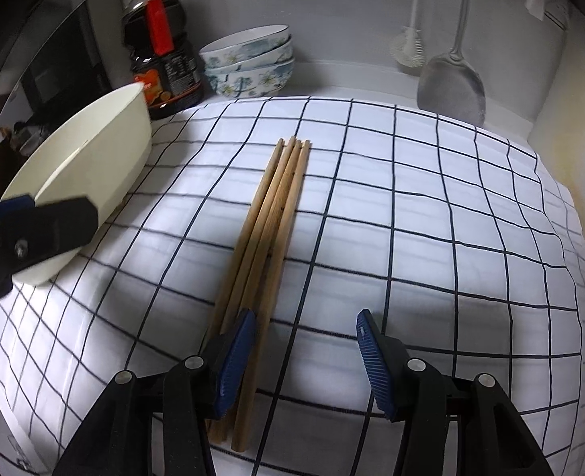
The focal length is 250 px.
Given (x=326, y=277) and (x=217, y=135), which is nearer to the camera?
(x=326, y=277)

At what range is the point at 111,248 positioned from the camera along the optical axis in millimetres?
168

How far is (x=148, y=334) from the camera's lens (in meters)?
0.125

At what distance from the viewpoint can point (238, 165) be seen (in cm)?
20.9

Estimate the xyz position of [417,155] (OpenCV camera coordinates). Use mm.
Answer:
(116, -80, 203)

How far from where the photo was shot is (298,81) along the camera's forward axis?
12.86 inches

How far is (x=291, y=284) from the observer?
0.140 m

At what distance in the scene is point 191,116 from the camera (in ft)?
0.872

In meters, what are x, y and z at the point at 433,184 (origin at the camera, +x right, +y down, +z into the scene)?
(0.118, -0.048, 0.182)

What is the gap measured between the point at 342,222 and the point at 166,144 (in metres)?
0.223

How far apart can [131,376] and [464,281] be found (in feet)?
0.597

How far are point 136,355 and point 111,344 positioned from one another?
0.96 inches

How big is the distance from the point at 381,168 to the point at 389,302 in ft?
0.390

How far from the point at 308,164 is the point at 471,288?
0.156m

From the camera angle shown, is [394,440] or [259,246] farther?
[259,246]

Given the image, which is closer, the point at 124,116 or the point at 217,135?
the point at 124,116

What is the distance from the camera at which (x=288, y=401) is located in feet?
0.333

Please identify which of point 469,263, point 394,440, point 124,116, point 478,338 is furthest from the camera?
point 124,116

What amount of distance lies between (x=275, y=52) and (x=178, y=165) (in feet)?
0.551

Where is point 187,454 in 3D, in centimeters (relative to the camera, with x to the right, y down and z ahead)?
(-2.6, 4.9, 3.7)

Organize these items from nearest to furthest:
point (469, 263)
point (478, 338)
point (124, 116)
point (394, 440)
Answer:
point (394, 440), point (478, 338), point (469, 263), point (124, 116)

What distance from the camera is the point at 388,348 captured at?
0.269ft

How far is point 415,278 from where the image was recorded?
13.5 centimetres
